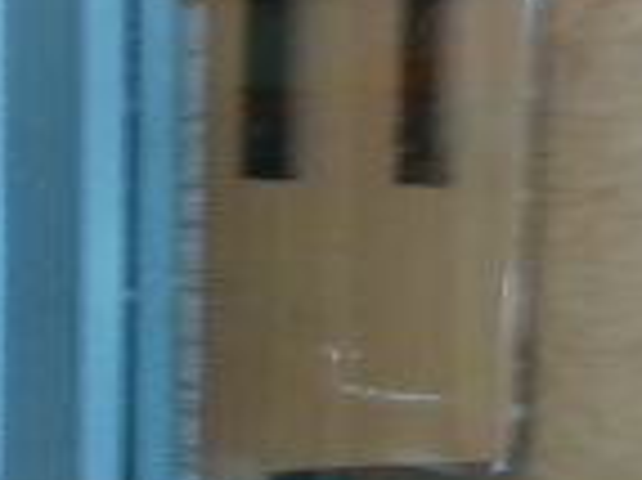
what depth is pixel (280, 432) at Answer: It's about 8.1 inches away.
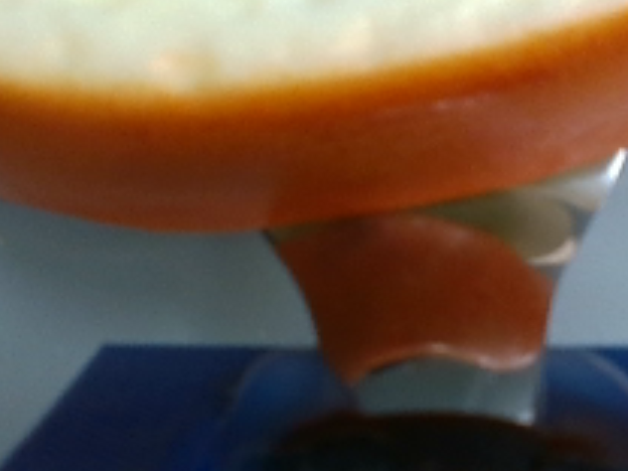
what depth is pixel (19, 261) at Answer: It's about 5.4 inches away.
